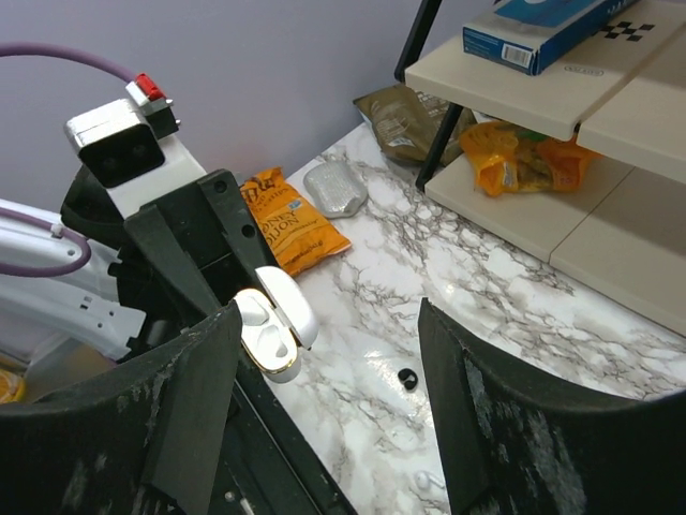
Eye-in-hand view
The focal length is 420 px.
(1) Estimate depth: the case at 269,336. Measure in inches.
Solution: 8.6
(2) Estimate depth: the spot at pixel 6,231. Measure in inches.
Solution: 14.0
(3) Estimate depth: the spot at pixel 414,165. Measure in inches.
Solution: 30.5
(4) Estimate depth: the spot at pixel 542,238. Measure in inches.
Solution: 22.7
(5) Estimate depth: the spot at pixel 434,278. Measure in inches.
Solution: 24.3
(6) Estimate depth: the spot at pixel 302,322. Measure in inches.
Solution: 8.1
